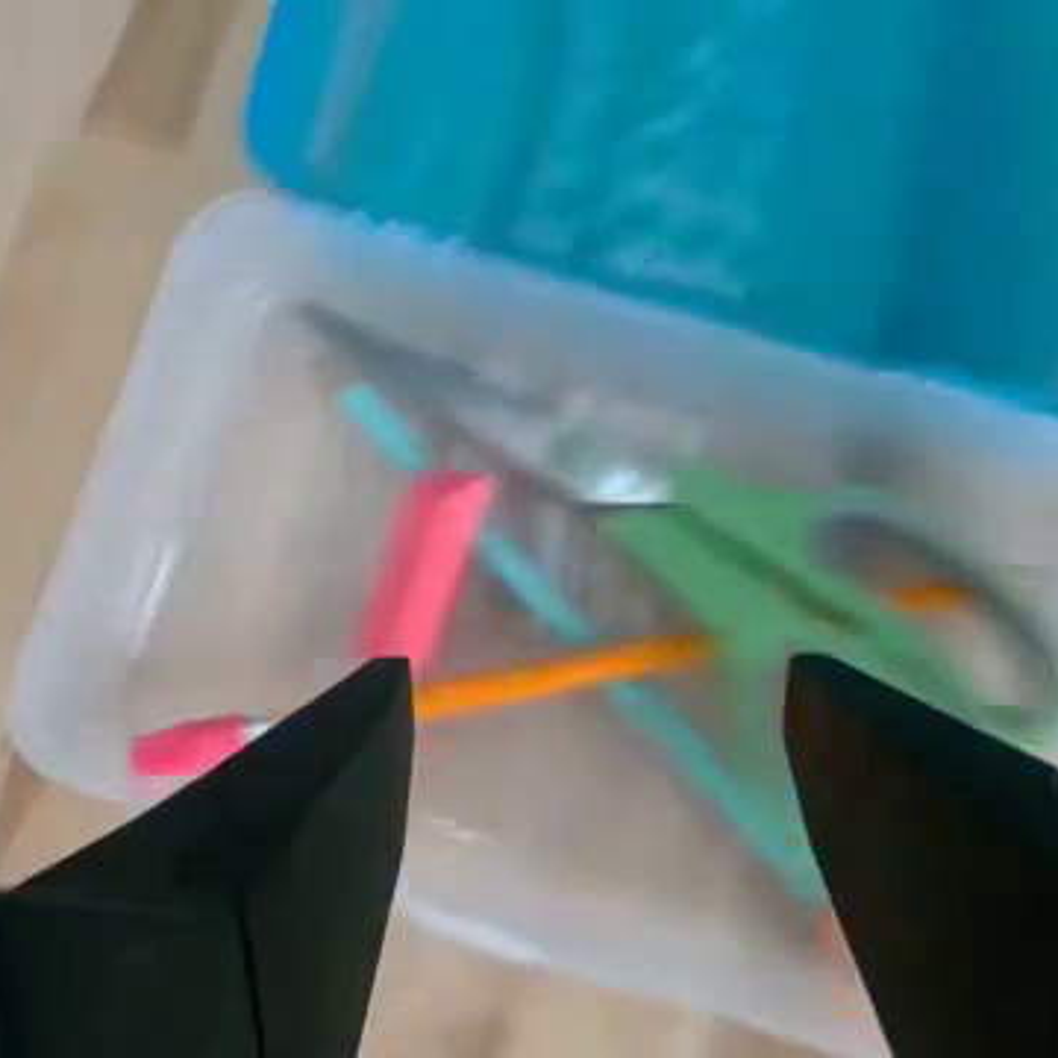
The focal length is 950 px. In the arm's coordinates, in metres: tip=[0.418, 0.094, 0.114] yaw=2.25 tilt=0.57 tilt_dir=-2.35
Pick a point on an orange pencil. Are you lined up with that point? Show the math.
Orange pencil: at (565, 683)
Going straight down, the gripper lands at: (603, 708)
Offset right in the picture ≈ -0.008 m
Offset up in the picture ≈ 0.006 m
Picture right, in the arm's axes = (cos(yaw), sin(yaw)) = (cos(2.25), sin(2.25)) = (-0.628, 0.778)
Picture up, in the arm's axes = (-sin(yaw), cos(yaw)) = (-0.778, -0.628)
Move = offset right × picture right + offset up × picture up = -0.008 × (-0.628, 0.778) + 0.006 × (-0.778, -0.628) = (0.000, -0.010) m
Target = tip + move = (0.418, 0.094) + (0.000, -0.010) = (0.418, 0.084) m
Length of the move = √(0.000² + (-0.010)²) = 0.010 m
Lined up (within 0.02 m)? 0.010 < 0.02, so yes
